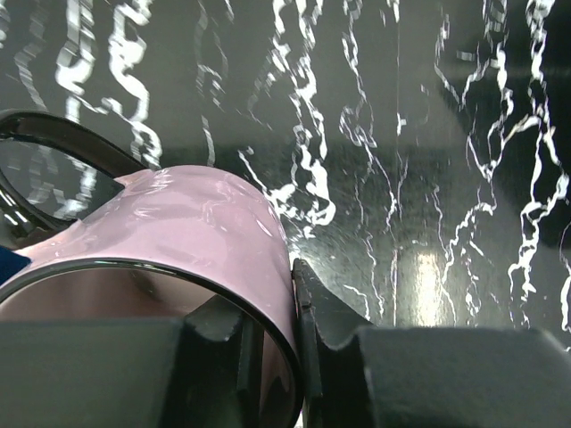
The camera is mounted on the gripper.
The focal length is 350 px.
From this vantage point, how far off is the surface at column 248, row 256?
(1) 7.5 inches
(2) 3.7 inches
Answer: 2
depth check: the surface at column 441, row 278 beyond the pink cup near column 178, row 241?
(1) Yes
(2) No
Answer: 1
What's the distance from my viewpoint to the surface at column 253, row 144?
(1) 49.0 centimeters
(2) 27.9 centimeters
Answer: 2
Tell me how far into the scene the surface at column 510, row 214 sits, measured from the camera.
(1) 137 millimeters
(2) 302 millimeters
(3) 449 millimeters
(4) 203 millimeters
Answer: 2
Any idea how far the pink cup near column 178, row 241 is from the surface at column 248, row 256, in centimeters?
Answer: 1.9 centimeters
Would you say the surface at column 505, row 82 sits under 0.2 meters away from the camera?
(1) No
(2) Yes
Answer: 1
